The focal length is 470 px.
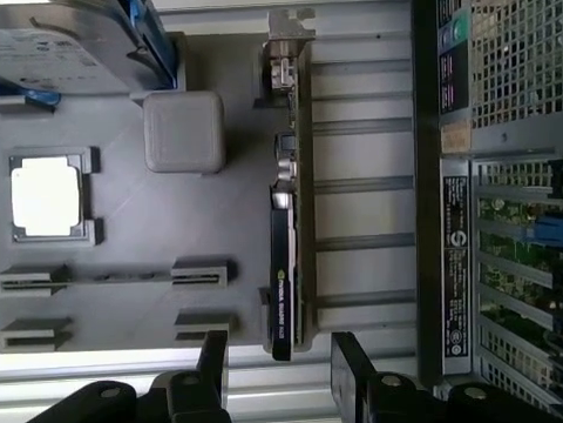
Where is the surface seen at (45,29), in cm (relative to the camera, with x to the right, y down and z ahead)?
(-9.3, -7.1, 17.4)

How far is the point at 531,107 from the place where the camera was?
208 millimetres

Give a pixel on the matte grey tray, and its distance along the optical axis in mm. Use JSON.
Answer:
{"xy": [143, 221], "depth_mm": 302}

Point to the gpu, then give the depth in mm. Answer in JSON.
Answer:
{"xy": [285, 234], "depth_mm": 237}

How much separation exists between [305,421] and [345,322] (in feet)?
0.251

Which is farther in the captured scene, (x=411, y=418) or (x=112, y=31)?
(x=112, y=31)

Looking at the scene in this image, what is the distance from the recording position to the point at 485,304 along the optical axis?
0.295m

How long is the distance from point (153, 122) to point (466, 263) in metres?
0.230

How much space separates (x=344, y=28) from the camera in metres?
0.310

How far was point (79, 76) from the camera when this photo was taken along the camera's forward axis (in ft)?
0.801

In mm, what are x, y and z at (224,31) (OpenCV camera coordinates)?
(-38, -119, 302)

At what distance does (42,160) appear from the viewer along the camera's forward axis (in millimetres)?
280

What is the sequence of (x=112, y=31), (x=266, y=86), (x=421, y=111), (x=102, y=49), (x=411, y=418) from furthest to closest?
(x=421, y=111), (x=266, y=86), (x=102, y=49), (x=112, y=31), (x=411, y=418)

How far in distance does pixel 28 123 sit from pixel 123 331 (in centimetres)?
15.1

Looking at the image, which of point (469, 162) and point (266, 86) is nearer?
point (266, 86)

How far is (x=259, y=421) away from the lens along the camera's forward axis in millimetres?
329

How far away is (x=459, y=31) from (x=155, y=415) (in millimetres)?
258

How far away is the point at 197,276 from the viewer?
0.947 ft

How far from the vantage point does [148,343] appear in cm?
31.0
